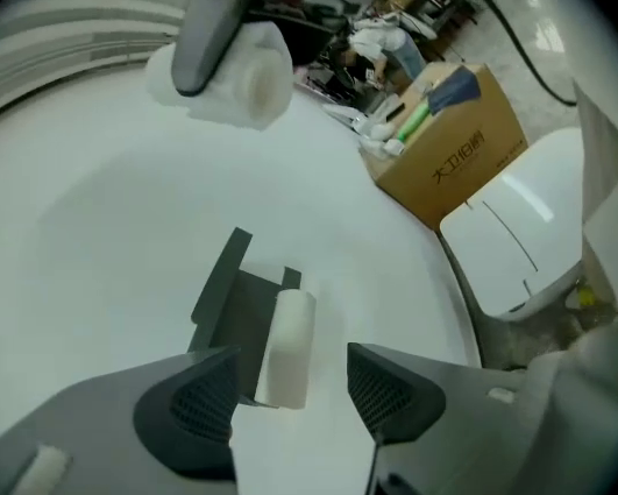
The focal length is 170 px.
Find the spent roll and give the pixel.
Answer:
(286, 349)

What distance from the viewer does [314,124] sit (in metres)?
1.04

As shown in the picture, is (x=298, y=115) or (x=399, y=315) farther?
(x=298, y=115)

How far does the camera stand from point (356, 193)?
63.6cm

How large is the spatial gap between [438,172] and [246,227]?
90.8 cm

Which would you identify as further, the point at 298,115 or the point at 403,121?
the point at 298,115

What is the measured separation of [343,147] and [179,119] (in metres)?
0.89

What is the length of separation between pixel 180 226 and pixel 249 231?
0.11m

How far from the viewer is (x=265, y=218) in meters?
0.33

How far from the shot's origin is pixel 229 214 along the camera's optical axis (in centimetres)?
29.1

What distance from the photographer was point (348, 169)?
0.77 m

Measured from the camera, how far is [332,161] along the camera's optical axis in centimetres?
72.3

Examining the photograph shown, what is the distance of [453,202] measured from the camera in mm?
791

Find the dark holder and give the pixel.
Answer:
(229, 303)

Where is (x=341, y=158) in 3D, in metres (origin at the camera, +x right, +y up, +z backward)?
(0.162, 0.436, -0.816)

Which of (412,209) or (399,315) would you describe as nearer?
(399,315)

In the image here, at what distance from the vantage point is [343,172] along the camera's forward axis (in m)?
0.70

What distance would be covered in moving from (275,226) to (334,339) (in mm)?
228

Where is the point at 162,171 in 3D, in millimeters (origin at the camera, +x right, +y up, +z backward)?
(-278, 151, -262)
